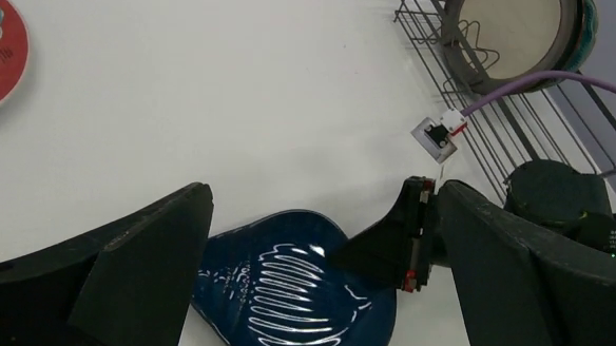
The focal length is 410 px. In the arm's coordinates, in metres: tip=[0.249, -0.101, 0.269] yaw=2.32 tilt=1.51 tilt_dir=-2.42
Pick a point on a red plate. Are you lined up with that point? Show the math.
Red plate: pixel (13, 27)
Going straight down, the gripper lands at: (205, 317)
Error right in the image: about -0.221 m
Error up in the image: about 0.235 m
Image right, in the arm's axes = (cos(yaw), sin(yaw)) = (cos(2.32), sin(2.32)) = (-0.681, 0.732)
Image up, in the arm's axes = (-sin(yaw), cos(yaw)) = (-0.732, -0.681)
Move = error right * image right + error up * image up = -0.221 * (-0.681, 0.732) + 0.235 * (-0.732, -0.681) = (-0.022, -0.322) m
Goal = tip + move = (0.249, -0.101) + (-0.022, -0.322) = (0.227, -0.423) m
Distance to move = sqrt((-0.022)^2 + (-0.322)^2) = 0.323 m
Lined up (within 0.02 m)? 0.323 >= 0.02, so no
